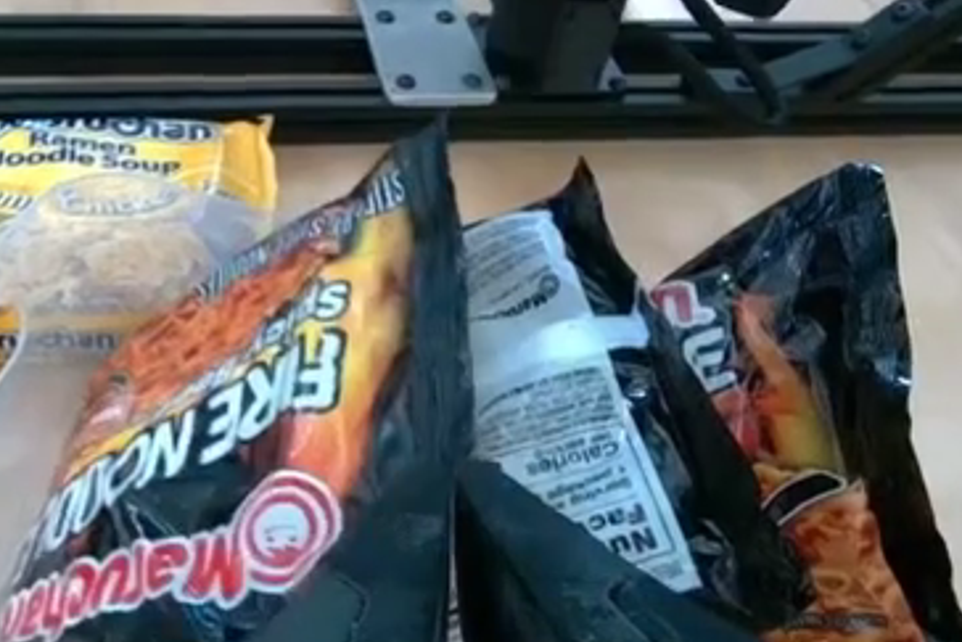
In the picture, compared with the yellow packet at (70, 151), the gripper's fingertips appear lower.
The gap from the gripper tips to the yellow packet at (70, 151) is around 25.2 cm.
